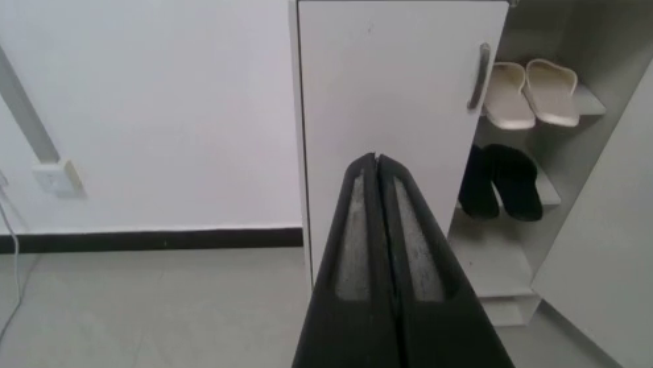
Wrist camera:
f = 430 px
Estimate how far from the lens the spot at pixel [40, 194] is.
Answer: Around 42.0 in.
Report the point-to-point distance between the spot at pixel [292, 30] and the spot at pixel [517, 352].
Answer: Roughly 35.6 in.
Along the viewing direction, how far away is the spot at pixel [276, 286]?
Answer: That's 44.1 in.
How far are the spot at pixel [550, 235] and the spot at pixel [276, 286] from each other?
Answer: 26.2 in or so.
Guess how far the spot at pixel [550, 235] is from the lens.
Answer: About 34.6 in.
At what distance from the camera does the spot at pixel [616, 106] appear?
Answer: The spot at pixel [616, 106] sits about 26.6 in away.
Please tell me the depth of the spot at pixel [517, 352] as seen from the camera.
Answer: Roughly 39.1 in from the viewpoint.
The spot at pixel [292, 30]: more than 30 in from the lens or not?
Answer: No.
